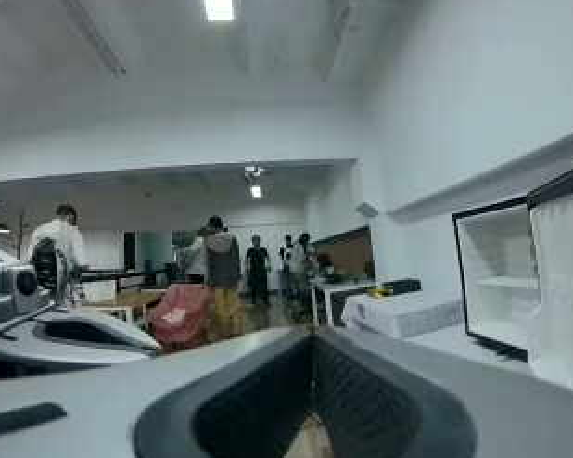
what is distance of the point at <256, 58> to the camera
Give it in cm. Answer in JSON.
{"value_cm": 251.0}

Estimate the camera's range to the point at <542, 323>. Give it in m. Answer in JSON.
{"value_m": 0.471}

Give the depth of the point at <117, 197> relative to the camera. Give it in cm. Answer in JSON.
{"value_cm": 492.3}

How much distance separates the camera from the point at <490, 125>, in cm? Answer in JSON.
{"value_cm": 114.6}

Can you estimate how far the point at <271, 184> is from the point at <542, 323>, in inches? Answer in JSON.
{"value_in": 195.1}

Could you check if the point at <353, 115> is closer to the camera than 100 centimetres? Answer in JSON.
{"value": false}

